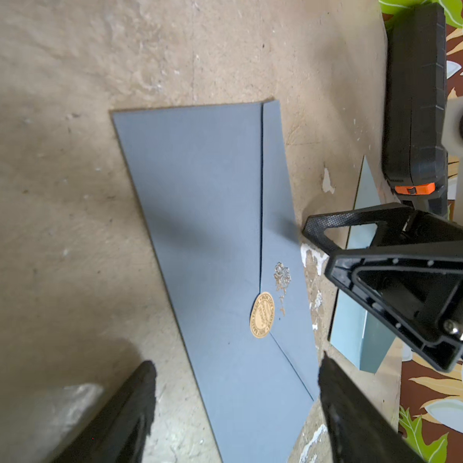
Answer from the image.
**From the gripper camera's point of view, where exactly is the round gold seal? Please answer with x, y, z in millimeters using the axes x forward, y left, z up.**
(157, -13, -47)

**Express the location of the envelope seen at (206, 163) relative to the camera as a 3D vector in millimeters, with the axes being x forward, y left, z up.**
(121, 16, 28)

